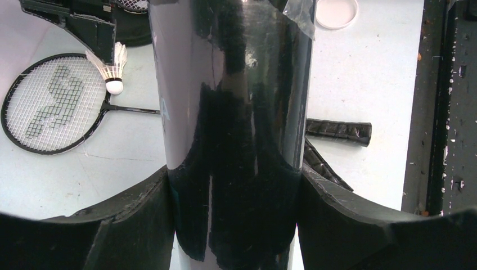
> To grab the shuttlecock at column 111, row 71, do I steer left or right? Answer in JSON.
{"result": "left"}
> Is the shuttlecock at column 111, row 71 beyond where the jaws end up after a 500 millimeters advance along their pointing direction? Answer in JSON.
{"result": false}
